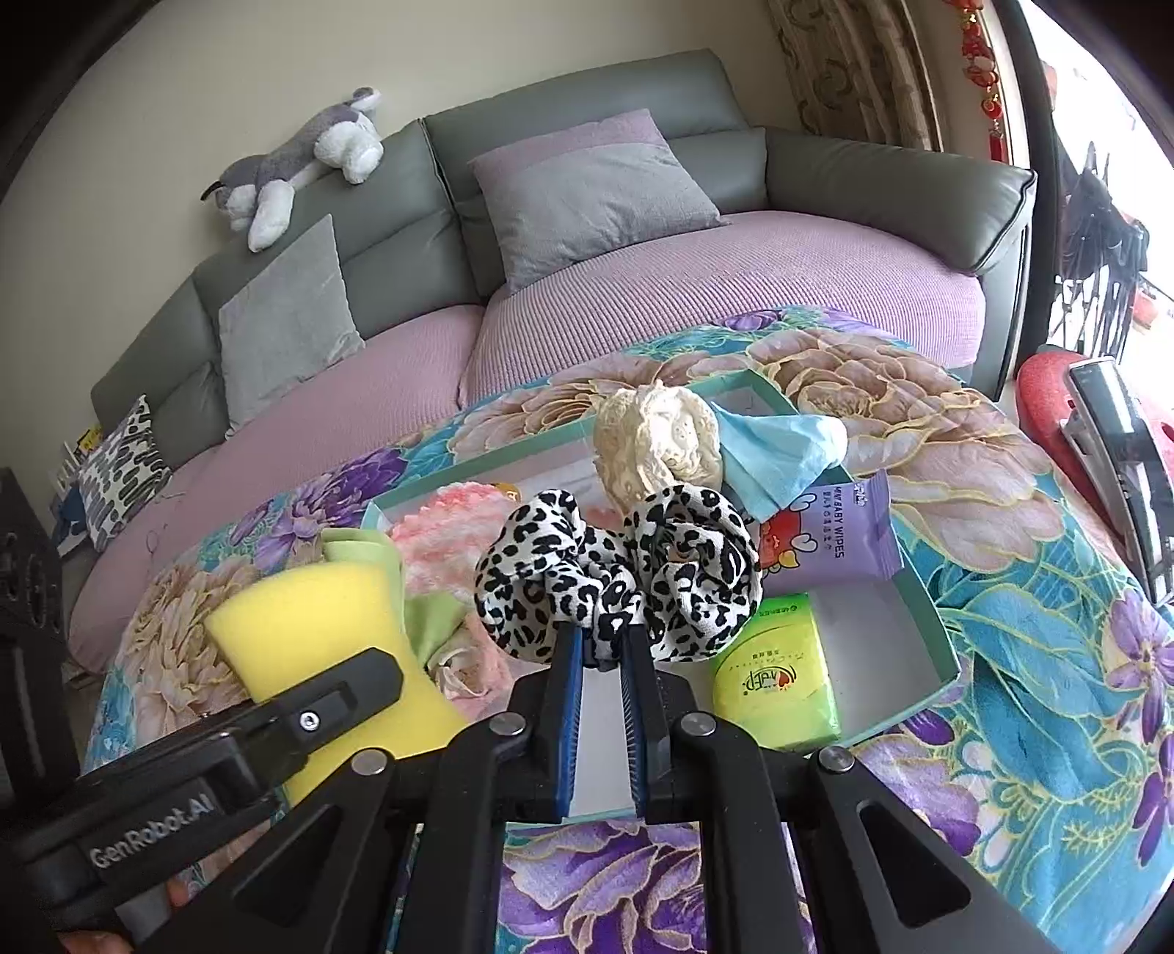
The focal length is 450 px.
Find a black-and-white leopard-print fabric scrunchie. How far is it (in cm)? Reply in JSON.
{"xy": [682, 574], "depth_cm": 12.7}
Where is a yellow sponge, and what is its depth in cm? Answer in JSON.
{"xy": [299, 621], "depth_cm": 12.6}
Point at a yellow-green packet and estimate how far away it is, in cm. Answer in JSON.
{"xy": [772, 687], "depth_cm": 15.2}
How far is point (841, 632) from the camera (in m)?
0.176
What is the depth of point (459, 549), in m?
0.227
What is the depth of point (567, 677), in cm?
9.5
